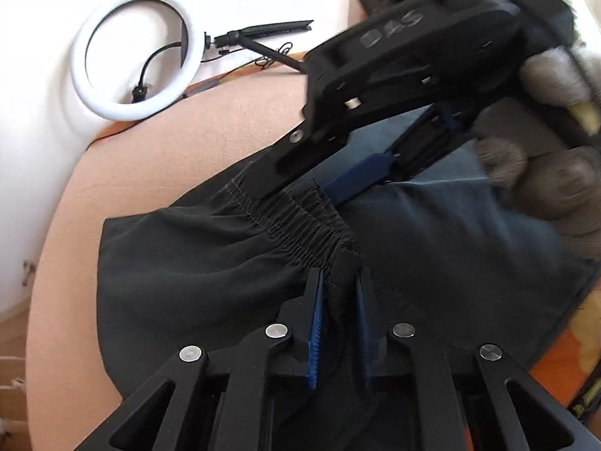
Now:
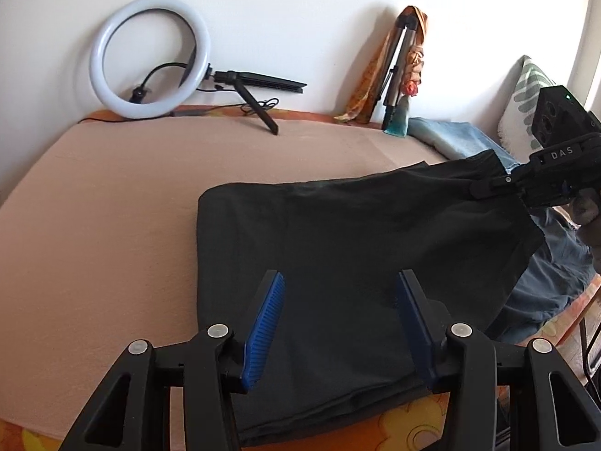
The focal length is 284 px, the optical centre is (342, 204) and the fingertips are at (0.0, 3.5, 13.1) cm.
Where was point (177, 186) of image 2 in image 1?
[215, 165]
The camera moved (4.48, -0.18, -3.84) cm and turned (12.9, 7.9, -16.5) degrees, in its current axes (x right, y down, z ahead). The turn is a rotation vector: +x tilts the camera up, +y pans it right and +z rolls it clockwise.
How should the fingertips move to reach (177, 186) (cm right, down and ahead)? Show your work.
Match in image 1: (215, 165)
Lens distortion: too large to triangulate
Estimated depth ≈ 29.0 cm
Right of the camera ≈ -19.3 cm
Down from the camera ≈ -2.1 cm
Offset = (right, down, depth) - fingertips = (-19.3, -2.1, 29.0) - (0.0, 3.5, 13.1) = (-19.3, -5.6, 15.9) cm
Between the fingers? no
